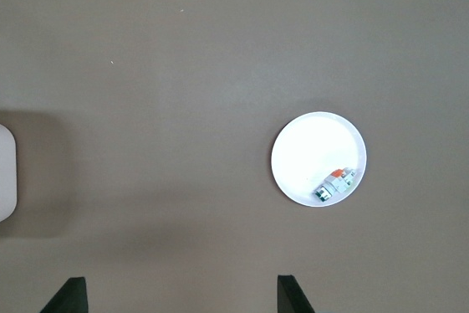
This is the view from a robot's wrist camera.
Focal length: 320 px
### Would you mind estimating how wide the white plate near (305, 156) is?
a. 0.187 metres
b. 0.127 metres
a. 0.187 metres

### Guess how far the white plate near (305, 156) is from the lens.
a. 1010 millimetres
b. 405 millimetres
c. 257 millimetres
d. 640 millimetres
d. 640 millimetres

